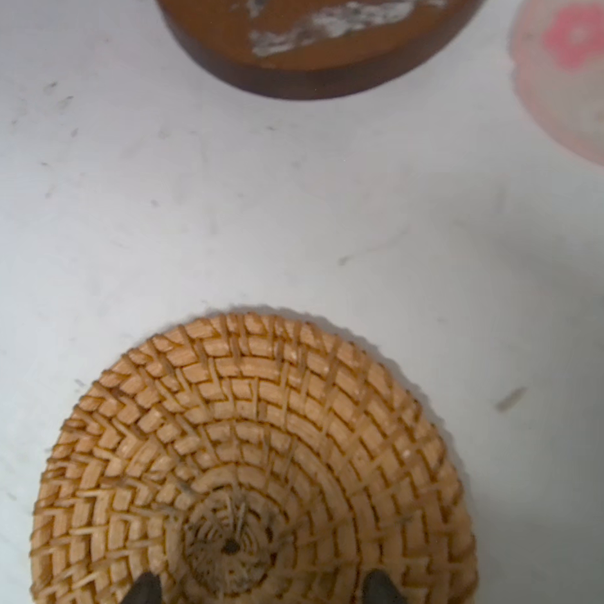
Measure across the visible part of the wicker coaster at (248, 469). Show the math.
True size: about 10.3 cm
Edges: (34, 524), (471, 527)
Apparent size = sqrt((471 - 34)^2 + (527 - 524)^2) = 437 px
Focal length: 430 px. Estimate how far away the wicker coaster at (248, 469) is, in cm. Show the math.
Depth = focal length * true size / apparent size = 430 * 10.3 / 437 = 10.1 cm
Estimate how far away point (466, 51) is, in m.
0.117
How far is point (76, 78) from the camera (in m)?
0.135
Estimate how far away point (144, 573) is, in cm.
9.6
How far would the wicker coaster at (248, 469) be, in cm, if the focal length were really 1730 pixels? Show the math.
Depth = focal length * true size / apparent size = 1730 * 10.3 / 437 = 40.8 cm
